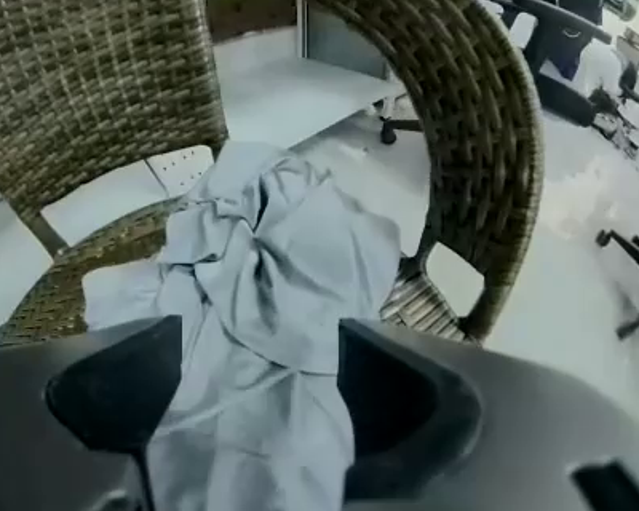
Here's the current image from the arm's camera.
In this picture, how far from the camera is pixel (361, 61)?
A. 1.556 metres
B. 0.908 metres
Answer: B
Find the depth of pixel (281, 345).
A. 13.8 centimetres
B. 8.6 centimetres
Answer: A
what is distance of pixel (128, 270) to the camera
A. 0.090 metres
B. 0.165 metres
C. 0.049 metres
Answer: B
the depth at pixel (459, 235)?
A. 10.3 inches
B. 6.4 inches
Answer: B
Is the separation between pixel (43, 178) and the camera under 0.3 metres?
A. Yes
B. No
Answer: A
